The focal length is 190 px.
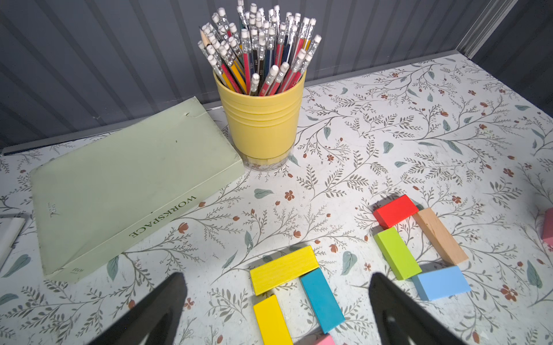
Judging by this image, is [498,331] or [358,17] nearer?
[498,331]

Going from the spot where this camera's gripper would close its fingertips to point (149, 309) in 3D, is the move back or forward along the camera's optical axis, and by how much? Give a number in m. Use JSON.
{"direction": "back", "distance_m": 0.025}

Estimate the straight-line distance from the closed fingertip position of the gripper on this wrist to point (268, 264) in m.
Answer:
0.177

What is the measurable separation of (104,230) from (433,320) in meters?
0.338

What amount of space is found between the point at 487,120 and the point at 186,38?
0.633m

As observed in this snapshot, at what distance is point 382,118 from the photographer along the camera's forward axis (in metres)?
0.416

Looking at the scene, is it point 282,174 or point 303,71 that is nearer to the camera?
point 303,71

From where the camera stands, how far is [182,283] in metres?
0.093

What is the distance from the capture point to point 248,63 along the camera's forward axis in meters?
0.216

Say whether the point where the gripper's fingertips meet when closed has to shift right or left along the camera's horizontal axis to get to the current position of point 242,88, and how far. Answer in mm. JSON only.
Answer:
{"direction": "left", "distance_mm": 40}

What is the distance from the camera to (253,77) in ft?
0.616

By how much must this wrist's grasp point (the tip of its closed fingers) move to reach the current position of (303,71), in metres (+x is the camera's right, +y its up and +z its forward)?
(0.030, 0.154, 0.119)

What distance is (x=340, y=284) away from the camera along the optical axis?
0.856 feet

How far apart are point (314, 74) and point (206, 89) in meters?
0.275

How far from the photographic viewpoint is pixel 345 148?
0.376 m

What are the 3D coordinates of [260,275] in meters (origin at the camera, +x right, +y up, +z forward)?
(-0.020, -0.128, 0.253)

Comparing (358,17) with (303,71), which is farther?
(358,17)

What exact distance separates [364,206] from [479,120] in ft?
1.133

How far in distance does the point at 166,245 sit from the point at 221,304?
11.3cm

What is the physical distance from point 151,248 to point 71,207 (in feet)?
0.388

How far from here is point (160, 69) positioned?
38.2 centimetres

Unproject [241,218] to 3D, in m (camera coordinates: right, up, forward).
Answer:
(-0.055, -0.070, 0.304)

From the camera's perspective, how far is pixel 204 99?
1.507 feet

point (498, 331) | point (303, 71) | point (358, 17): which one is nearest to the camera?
point (303, 71)

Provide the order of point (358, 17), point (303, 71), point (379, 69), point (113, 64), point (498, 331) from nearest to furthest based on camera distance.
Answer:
point (303, 71)
point (498, 331)
point (113, 64)
point (358, 17)
point (379, 69)

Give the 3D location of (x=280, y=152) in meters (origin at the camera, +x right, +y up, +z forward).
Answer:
(0.007, 0.028, 0.307)

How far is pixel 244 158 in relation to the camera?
1.058 feet
